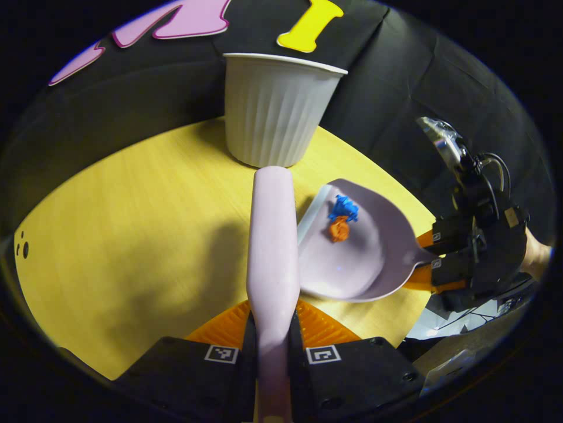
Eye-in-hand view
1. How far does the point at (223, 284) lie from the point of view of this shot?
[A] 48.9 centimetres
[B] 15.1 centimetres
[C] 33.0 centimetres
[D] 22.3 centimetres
[D] 22.3 centimetres
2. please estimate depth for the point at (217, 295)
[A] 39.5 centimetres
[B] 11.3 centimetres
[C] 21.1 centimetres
[C] 21.1 centimetres
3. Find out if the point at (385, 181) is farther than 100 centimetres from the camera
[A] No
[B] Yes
[A] No
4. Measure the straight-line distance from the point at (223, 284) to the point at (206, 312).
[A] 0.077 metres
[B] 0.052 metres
[B] 0.052 metres
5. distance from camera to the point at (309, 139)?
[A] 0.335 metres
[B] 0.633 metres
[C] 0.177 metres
[A] 0.335 metres
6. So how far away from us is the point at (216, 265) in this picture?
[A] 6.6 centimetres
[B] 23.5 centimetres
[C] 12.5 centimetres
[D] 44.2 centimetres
[B] 23.5 centimetres
